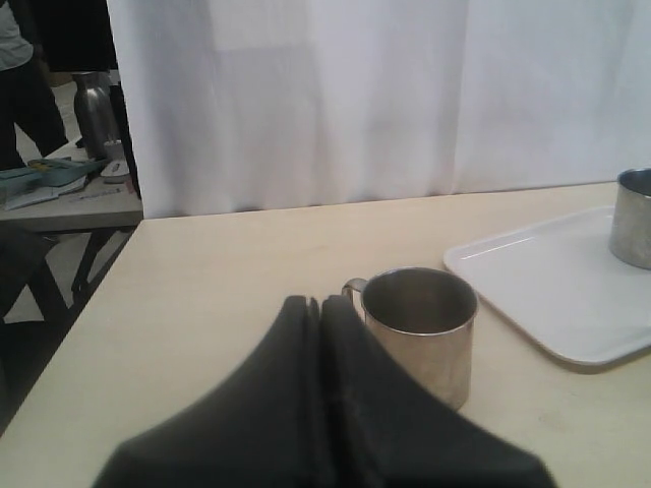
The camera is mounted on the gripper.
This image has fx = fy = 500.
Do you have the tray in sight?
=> yes
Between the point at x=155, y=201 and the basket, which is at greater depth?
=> This photo doesn't show any basket.
